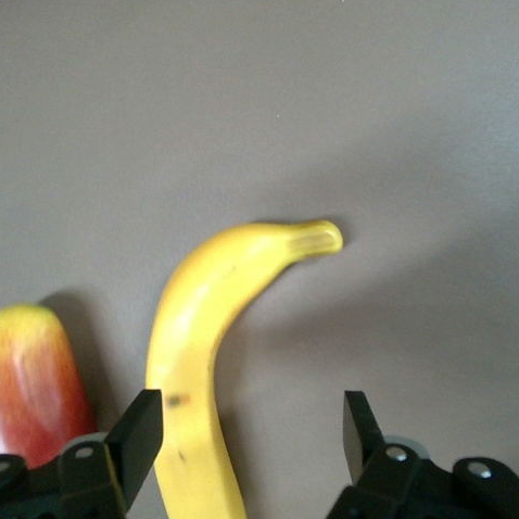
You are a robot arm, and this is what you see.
1. A cursor meant for the apple was placed on the banana by mistake. Which direction, as seen in this photo, corrects it: right or left?
left
2. Copying the photo's arrangement of the apple and the banana onto a shelf, which side would the apple occupy, left or right?
left
